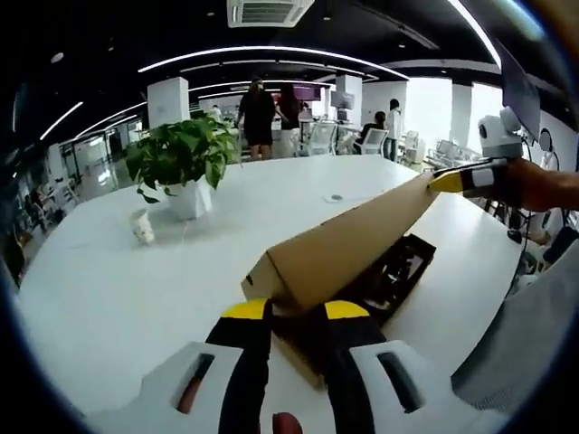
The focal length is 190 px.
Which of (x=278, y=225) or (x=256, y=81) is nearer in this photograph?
(x=278, y=225)

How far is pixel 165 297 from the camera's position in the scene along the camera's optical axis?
284 mm

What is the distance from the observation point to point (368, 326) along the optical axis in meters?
0.074

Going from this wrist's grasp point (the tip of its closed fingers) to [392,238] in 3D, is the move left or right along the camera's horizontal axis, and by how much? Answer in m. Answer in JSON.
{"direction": "right", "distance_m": 0.068}

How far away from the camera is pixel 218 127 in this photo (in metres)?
0.506

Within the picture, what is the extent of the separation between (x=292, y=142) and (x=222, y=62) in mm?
3523

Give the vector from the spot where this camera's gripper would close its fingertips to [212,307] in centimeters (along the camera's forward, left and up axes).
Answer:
(15.7, 14.4, -10.9)

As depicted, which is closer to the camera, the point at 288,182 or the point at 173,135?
the point at 173,135

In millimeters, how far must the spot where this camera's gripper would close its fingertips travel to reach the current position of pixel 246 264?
279

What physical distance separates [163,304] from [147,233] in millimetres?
242

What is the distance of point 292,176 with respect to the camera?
833 mm

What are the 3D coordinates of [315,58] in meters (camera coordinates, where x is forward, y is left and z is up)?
(4.143, -0.543, 4.578)

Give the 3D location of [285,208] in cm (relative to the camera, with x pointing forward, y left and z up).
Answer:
(58.6, 3.4, 2.3)

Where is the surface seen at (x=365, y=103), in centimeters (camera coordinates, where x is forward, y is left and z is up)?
(582.7, -251.0, 412.2)

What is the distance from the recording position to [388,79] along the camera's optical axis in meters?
4.602

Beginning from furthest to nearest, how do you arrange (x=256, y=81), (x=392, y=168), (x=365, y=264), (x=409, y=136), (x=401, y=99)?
(x=401, y=99)
(x=409, y=136)
(x=256, y=81)
(x=392, y=168)
(x=365, y=264)

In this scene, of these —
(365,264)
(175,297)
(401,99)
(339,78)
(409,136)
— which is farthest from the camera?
(339,78)

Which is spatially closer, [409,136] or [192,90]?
[409,136]

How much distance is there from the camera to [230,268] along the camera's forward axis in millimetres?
369

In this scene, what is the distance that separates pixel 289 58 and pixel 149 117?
4.251 metres

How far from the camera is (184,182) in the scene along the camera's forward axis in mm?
437

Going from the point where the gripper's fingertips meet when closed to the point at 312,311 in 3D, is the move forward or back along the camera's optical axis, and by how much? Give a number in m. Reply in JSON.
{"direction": "back", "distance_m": 0.040}

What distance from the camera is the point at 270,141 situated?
2.793 m

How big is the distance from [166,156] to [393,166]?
115.9 centimetres

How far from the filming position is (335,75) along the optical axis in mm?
5344

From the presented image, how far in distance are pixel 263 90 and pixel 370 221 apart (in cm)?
297.2

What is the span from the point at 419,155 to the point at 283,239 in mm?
5004
